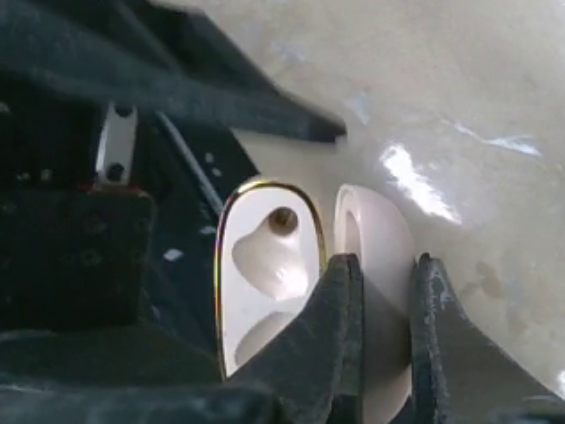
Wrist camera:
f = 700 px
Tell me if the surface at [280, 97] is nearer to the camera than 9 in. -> Yes.
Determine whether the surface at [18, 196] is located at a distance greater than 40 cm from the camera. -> No.
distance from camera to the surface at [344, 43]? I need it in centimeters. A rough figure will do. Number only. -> 39
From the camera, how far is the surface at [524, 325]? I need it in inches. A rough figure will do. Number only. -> 12
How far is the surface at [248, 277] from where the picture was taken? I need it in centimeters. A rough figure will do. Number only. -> 15
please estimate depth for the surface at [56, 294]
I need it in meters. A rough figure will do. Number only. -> 0.21
